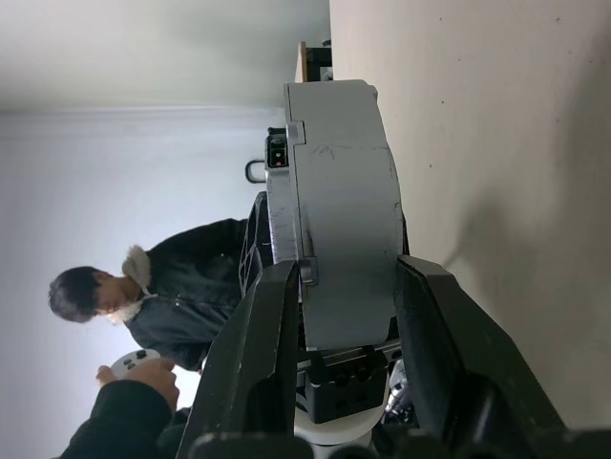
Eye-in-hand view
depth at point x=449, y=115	9.3 inches
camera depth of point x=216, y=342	2.7 inches
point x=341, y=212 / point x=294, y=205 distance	0.5 inches
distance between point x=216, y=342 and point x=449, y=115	8.7 inches
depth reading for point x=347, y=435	6.5 inches
